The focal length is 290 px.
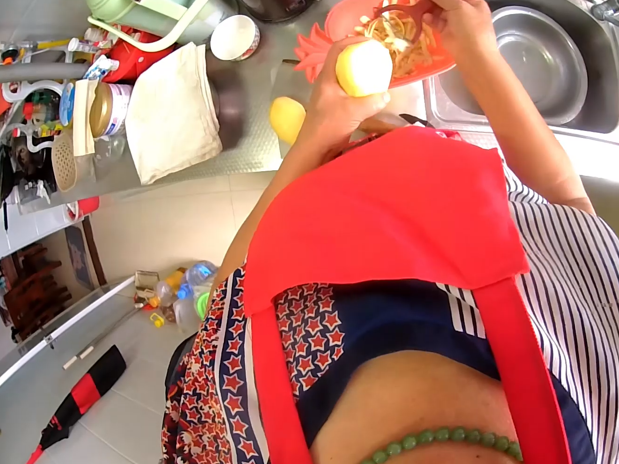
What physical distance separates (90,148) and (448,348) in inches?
29.20

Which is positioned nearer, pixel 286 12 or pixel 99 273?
pixel 286 12

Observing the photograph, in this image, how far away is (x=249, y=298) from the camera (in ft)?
0.680

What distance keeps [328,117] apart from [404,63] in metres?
0.300

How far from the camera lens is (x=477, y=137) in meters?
0.472

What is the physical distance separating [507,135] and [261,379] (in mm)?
338

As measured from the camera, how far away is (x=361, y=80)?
0.250 m

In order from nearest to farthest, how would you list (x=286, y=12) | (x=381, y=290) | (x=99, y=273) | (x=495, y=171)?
(x=381, y=290) < (x=495, y=171) < (x=286, y=12) < (x=99, y=273)

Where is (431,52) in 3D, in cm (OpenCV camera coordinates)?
(21.8, -34.0, 42.7)

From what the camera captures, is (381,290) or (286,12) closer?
(381,290)

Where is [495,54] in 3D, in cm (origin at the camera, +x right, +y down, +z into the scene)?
(19.2, -19.4, 21.6)

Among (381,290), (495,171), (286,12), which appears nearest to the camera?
(381,290)

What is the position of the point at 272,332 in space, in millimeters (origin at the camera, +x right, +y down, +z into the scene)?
(-24, 63, 172)

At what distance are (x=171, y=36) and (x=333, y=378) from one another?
52.3 cm

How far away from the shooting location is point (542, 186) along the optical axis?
0.798 ft

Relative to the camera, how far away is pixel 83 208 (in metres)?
1.758

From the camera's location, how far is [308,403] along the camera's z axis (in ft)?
0.440

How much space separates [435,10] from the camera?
0.249 metres

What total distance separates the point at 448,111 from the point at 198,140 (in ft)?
1.578

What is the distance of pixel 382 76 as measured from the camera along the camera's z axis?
0.264 metres

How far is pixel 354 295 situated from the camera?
162 mm

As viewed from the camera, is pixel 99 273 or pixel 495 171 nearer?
pixel 495 171

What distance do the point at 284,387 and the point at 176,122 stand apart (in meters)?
0.525
